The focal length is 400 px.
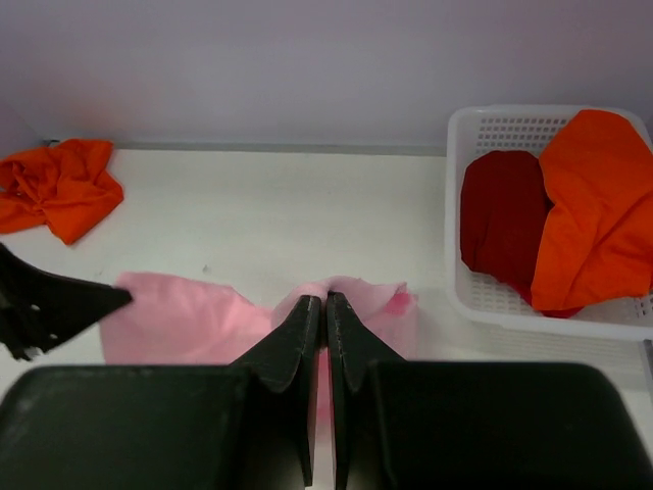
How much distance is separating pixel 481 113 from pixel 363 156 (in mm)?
210

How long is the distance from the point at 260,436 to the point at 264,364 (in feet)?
0.117

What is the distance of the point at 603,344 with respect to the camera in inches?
19.98

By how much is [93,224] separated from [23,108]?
329 mm

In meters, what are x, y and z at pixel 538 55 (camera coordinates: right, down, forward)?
(0.300, -0.261, 0.554)

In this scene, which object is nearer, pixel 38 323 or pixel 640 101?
pixel 38 323

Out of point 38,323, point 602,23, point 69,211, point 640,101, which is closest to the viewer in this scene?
point 38,323

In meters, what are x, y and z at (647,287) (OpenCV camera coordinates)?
(0.376, 0.051, 0.461)

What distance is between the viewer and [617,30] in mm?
509

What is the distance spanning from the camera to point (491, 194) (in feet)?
1.823

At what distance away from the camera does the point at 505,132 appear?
621 mm

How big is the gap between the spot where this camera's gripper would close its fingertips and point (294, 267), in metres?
0.486

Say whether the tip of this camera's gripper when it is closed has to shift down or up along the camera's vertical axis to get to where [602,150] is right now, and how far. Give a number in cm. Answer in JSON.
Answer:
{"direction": "up", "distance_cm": 14.1}

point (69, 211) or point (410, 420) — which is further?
point (69, 211)

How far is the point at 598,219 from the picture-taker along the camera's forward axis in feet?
1.543

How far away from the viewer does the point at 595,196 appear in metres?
0.482

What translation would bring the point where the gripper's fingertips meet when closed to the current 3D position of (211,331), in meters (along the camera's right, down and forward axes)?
(-0.118, 0.072, 0.275)

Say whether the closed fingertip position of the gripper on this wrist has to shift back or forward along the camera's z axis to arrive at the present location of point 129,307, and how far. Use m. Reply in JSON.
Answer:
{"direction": "forward", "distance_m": 0.252}

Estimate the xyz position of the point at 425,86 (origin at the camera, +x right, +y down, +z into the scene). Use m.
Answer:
(0.161, -0.246, 0.626)

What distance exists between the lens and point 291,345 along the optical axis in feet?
0.298

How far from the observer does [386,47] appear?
58.0 centimetres

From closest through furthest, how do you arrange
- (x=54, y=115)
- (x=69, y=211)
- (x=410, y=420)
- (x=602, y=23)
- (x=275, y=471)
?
1. (x=410, y=420)
2. (x=275, y=471)
3. (x=602, y=23)
4. (x=69, y=211)
5. (x=54, y=115)

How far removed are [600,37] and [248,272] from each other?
1.930 feet

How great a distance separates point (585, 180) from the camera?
19.71 inches

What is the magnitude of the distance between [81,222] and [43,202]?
87 mm

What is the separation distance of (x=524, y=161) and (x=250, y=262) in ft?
1.453
